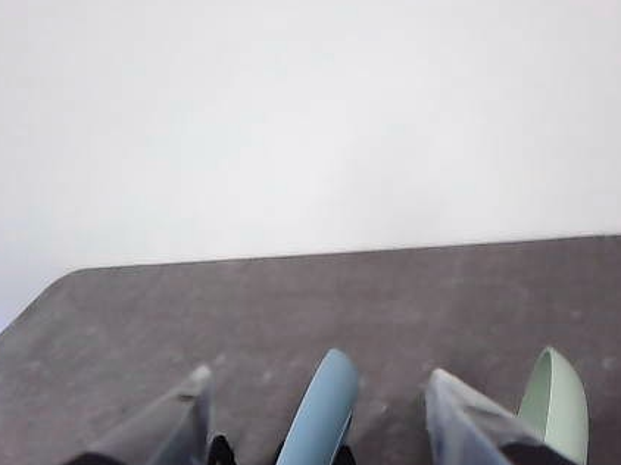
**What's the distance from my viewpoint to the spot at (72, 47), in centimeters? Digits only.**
85.8

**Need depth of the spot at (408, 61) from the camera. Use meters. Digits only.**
0.713

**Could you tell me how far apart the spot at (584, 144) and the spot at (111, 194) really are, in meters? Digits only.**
0.651

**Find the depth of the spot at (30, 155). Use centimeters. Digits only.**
99.6

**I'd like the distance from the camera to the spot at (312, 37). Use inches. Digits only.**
29.0

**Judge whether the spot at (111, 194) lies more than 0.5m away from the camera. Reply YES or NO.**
YES.

